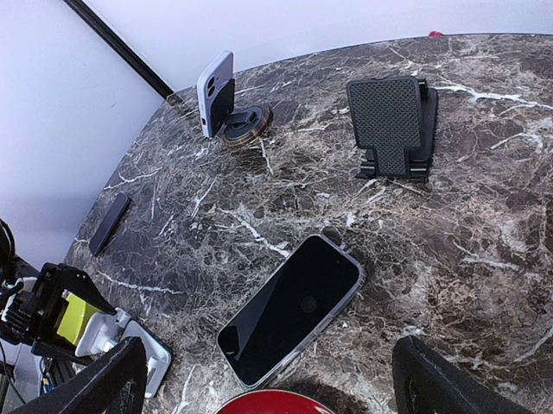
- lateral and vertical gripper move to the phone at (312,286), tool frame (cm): right 3.7, down 8.2
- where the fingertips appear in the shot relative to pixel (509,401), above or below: above
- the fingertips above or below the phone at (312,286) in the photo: below
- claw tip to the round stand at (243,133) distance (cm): 38.9
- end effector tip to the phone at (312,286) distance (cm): 16.1
